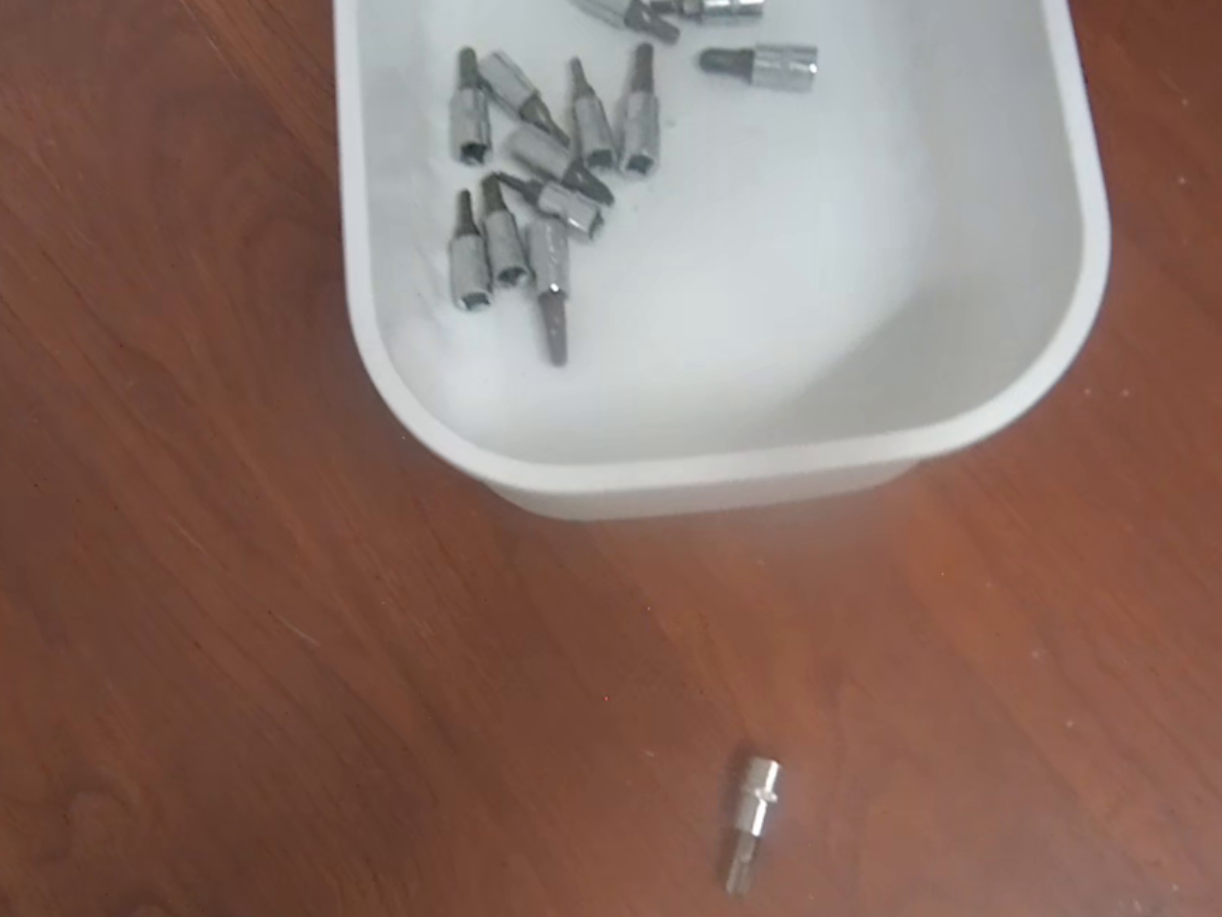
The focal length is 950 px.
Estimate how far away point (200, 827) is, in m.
0.261
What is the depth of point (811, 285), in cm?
27.7
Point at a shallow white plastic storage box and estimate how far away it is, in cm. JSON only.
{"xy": [842, 285], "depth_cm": 27.6}
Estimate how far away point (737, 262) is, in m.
0.280
